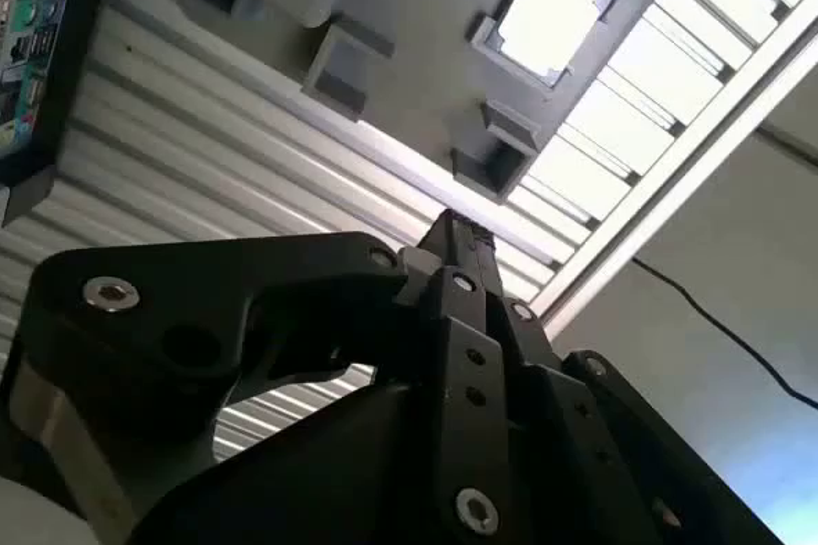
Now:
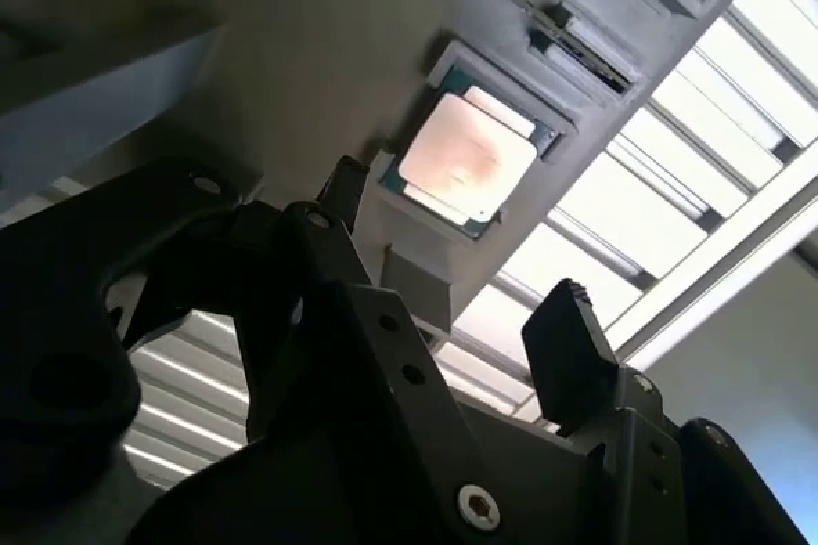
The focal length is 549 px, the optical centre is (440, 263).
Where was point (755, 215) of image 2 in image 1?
[758, 66]
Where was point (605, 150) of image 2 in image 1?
[642, 16]
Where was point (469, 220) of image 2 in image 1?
[549, 70]
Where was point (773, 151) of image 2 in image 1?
[771, 13]
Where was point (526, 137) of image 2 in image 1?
[591, 1]
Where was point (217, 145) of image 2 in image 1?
[364, 23]
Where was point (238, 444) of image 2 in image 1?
hidden
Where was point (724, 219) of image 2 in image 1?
[735, 71]
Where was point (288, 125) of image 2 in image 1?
[417, 3]
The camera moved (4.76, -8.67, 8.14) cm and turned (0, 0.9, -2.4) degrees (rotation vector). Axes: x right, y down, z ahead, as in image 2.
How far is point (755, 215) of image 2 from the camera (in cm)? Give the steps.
Same point in image 1: (758, 66)
Lens distortion: small
Corrected for the turn = (758, 66) rotated by (0, -0.9, 2.4) degrees = (754, 81)
Shift in y = 81 − 215 = -134 px
Pixels from centre = 81 − 263 = -182 px
Depth = (focal length × move down − pixels from centre × move ahead) / shift = (549 × (-8.67) − (-182) × 8.14) / (-134) = (-4759.83 − (-1481.48)) / (-134) = -3278.35 / (-134) = 24.5 cm
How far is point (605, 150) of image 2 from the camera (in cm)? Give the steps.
Same point in image 1: (642, 16)
Lens distortion: small
Corrected for the turn = (642, 16) rotated by (0, -0.9, 2.4) degrees = (642, 26)
Shift in y = 26 − 150 = -124 px
Pixels from centre = 26 − 263 = -237 px
Depth = (focal length × move down − pixels from centre × move ahead) / shift = (549 × (-8.67) − (-237) × 8.14) / (-124) = (-4759.83 − (-1929.18)) / (-124) = -2830.65 / (-124) = 22.8 cm
